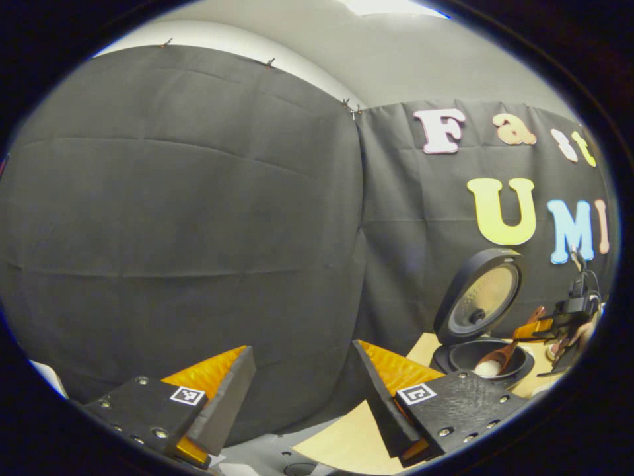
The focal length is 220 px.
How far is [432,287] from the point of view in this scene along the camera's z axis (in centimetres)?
82.2

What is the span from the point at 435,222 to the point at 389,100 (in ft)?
10.670

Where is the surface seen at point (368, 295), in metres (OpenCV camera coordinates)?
(0.264, 0.328, 1.001)

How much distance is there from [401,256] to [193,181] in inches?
35.91

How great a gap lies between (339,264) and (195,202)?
66.4cm

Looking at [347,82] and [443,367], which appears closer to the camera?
[443,367]

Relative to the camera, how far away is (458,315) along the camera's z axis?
0.385 metres

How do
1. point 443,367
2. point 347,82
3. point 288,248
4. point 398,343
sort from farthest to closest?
1. point 347,82
2. point 398,343
3. point 288,248
4. point 443,367

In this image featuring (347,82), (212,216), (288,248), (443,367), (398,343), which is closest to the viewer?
(443,367)

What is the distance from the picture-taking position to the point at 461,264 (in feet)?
2.462

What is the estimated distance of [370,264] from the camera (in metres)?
1.021

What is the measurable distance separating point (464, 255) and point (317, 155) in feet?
2.739

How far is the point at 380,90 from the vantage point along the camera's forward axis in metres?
2.487

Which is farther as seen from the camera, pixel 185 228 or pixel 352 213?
pixel 352 213

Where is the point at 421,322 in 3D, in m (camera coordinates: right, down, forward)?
(0.496, 0.441, 0.824)

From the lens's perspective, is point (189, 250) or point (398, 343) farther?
point (398, 343)

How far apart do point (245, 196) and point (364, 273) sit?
0.720 meters

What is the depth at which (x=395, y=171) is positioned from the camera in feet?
3.309

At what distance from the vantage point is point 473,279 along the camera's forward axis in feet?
1.100

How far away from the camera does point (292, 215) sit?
30.67 inches

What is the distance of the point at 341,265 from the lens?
0.949 m

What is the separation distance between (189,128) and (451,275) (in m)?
1.177

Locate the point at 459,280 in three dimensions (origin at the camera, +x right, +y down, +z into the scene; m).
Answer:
(0.302, 0.099, 0.362)
